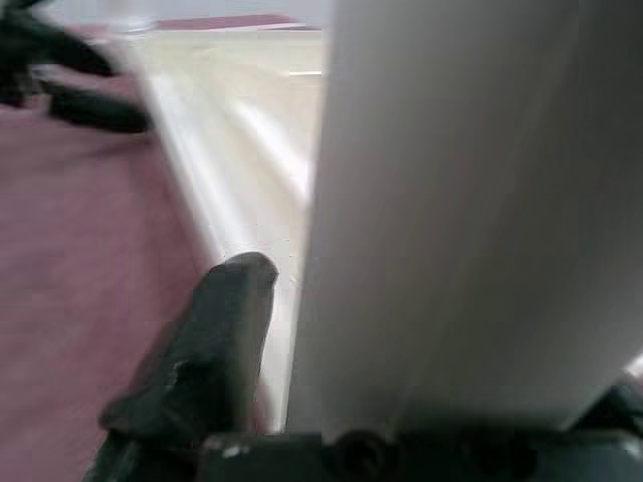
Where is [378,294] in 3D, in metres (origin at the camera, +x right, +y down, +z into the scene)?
(0.010, 0.010, 0.071)

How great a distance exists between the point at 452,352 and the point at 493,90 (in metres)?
0.039

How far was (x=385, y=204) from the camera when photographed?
0.065 m

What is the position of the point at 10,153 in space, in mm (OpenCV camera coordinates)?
(-217, -58, 282)

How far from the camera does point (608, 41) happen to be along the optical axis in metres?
0.041

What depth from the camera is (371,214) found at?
0.226ft

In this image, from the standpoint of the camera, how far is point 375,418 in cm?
7.9

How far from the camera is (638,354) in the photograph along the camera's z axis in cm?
6.6

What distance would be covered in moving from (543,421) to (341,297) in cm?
4.1

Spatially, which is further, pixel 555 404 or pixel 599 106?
pixel 555 404

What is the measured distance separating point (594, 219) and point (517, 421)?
38mm

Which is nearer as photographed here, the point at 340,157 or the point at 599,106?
the point at 599,106

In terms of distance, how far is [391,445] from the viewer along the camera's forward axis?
0.209ft

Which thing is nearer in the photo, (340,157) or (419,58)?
(419,58)

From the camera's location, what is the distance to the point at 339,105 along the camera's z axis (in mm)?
79

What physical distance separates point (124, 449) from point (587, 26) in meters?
0.081

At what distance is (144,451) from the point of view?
0.205 ft

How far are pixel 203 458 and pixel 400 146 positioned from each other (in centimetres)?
5.2

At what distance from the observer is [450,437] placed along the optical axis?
0.230 ft

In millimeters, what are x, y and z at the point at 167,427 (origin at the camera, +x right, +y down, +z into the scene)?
(-25, 30, 64)
